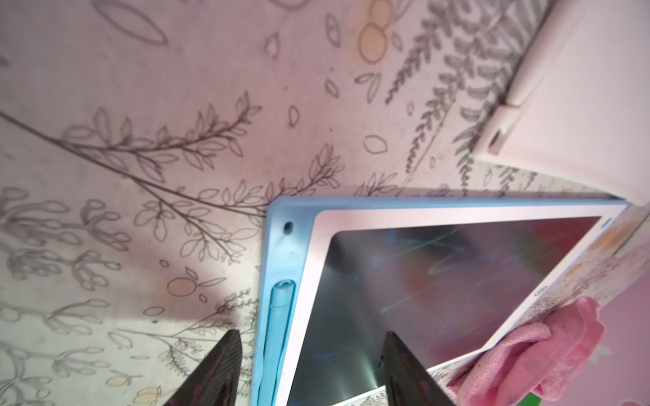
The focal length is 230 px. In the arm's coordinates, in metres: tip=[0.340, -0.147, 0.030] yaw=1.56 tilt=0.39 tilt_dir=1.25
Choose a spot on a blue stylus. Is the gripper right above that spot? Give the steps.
Blue stylus: at (279, 316)
Where the gripper would land: (307, 309)
Offset right in the image: about -0.013 m
Offset up in the image: about 0.002 m
Image right, in the arm's axes = (cos(yaw), sin(yaw)) = (cos(1.56), sin(1.56)) = (0.011, 1.000)
Image up, in the arm's axes = (-sin(yaw), cos(yaw)) = (-1.000, 0.011)
Move = offset right * image right + offset up * image up = -0.013 * (0.011, 1.000) + 0.002 * (-1.000, 0.011) = (-0.002, -0.013) m
New position = tip + move = (0.340, -0.147) + (-0.002, -0.013) = (0.338, -0.160) m
Distance to move = sqrt((-0.002)^2 + (-0.013)^2) = 0.013 m
Lined up (within 0.02 m)? 0.013 < 0.02, so yes
